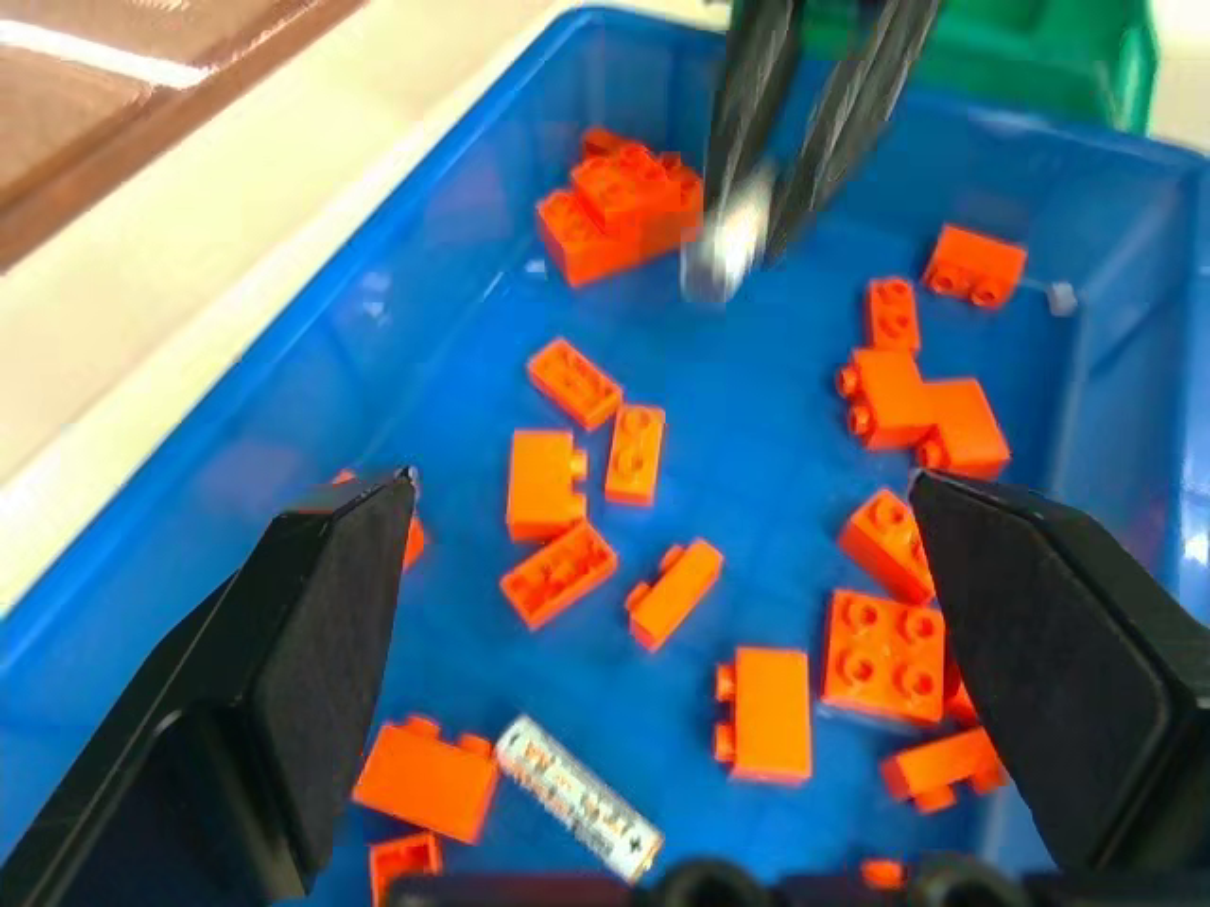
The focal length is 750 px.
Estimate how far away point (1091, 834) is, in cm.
6.6
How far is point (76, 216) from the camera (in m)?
0.296
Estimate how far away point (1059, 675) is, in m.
0.071
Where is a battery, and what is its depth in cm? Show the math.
Location: (532, 756)
Endpoints: (502, 733), (651, 865)
Apparent size = √((651 - 502)² + (865 - 733)²) = 199 px
True size ≈ 4.5 cm
Depth = focal length × true size / apparent size = 750 × 4.5 / 199 = 17.0 cm
